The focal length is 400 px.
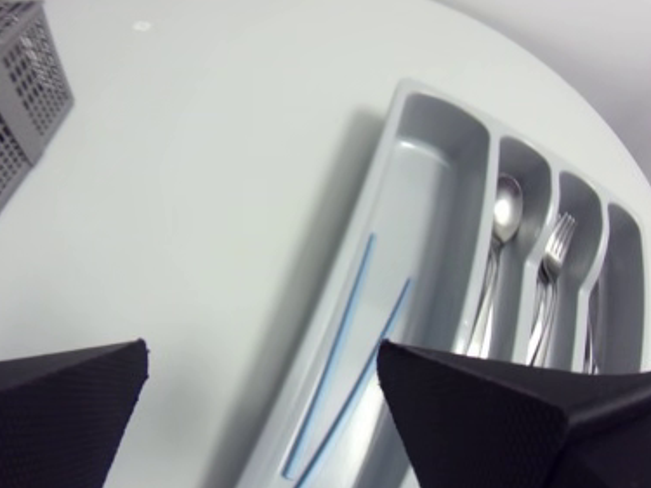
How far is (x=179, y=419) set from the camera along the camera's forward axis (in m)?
0.211

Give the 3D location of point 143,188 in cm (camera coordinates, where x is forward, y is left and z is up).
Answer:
(27.2, 13.6, 4.3)

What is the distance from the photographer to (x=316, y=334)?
20.5 centimetres

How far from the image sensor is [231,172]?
29.3 centimetres

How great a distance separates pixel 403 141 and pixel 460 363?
0.288 meters

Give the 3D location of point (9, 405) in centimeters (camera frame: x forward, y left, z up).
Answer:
(4.0, 4.5, -2.4)

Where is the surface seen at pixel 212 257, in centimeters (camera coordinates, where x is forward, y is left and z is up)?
(26.0, 7.6, -0.9)

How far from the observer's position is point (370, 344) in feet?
0.842

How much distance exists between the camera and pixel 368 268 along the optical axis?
0.280 metres

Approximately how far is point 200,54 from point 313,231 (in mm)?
222

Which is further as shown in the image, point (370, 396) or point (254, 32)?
point (254, 32)

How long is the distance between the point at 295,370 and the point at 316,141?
19.7 centimetres

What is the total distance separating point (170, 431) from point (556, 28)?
2.297 feet

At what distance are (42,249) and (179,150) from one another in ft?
0.438

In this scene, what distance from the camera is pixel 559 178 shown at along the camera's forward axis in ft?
0.983

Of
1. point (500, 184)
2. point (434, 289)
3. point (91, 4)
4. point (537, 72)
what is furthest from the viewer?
point (537, 72)

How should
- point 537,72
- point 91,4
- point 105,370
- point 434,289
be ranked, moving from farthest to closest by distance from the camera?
point 537,72 > point 91,4 > point 434,289 > point 105,370

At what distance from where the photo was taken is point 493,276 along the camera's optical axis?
291 mm

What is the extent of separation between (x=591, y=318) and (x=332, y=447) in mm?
259

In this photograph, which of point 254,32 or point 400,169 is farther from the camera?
point 254,32

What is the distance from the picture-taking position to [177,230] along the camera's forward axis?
0.866ft

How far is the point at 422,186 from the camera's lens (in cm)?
32.3

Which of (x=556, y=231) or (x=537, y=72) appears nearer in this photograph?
(x=556, y=231)
